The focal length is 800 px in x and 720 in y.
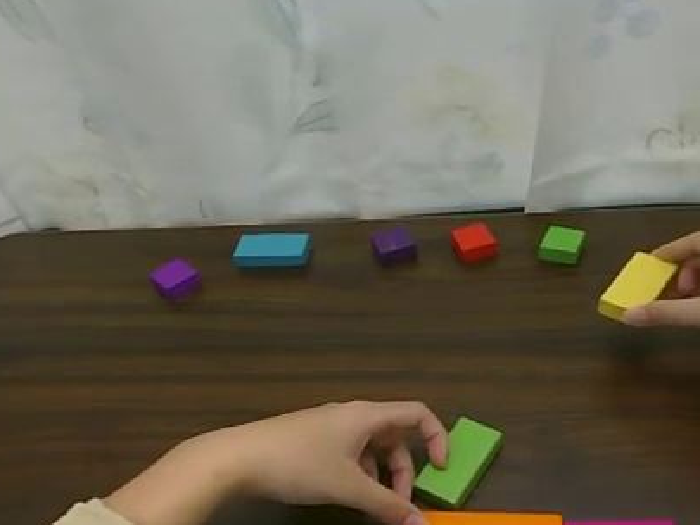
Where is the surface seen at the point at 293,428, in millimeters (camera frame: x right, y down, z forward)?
(-29, 96, 424)

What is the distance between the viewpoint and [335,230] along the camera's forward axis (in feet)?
2.35

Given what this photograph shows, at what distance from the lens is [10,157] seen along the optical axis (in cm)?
71.2

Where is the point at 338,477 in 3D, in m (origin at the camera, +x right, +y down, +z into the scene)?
(-0.005, 0.125, 0.423)

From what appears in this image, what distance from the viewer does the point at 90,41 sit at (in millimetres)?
612

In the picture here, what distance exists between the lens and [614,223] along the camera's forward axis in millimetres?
679

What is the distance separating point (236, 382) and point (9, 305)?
0.760ft

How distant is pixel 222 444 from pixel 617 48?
434 millimetres

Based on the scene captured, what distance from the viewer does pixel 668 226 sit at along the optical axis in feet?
2.17

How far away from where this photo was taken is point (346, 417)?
1.446 feet

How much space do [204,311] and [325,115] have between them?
20.1 cm

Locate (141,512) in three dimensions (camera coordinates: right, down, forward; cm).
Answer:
(-9.6, 12.8, 38.1)

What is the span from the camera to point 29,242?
30.02 inches

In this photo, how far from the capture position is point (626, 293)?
512 mm

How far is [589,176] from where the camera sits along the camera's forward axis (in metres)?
0.68
